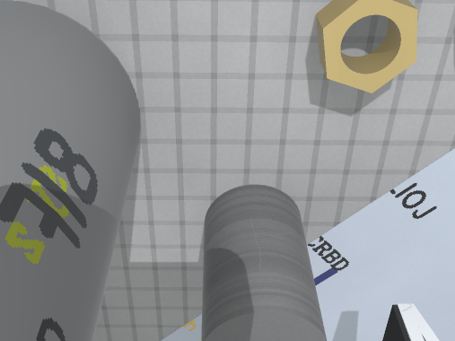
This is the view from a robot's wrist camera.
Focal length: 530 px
(1) Should the TCP slide left or right to align with the nut?
Solution: right
(2) Side of the spot at x=299, y=30 with respect to the end effector: left or right?
Solution: right
(3) Looking at the image, how far left or right of the fingertips is the spot at x=444, y=206, in metres?
Solution: right by 0.06
(4) How far does the cylinder at x=258, y=293 sit from the gripper fingertips, in metres? Just the number.
Solution: 0.03
(5) How much more must the gripper move forward for its fingers to be level with the spot at x=444, y=206, in metres? Just the number.
Solution: 0.03
(6) How far ahead, along the approach direction, is the spot at x=299, y=30 from the gripper fingers, in metres? Just the number.
Solution: 0.03
